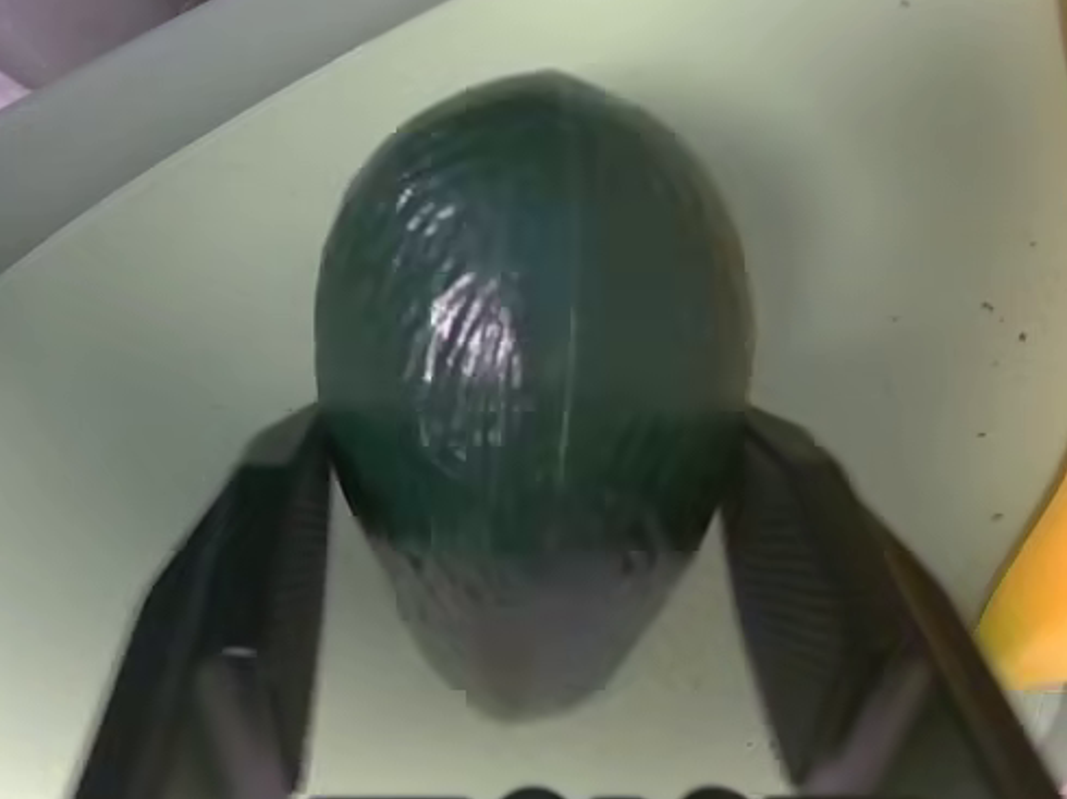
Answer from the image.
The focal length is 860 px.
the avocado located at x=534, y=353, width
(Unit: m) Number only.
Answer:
0.054
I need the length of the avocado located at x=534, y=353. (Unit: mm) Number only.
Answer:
79
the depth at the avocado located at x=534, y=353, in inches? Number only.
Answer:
3.7
